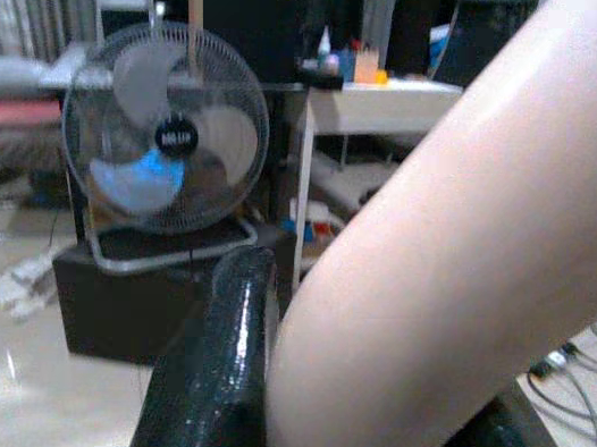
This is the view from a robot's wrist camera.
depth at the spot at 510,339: 65 millimetres
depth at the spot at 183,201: 995 millimetres
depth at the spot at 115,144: 917 millimetres
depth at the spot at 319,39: 1280 millimetres
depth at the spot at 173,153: 922 millimetres
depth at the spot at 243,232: 1127 millimetres
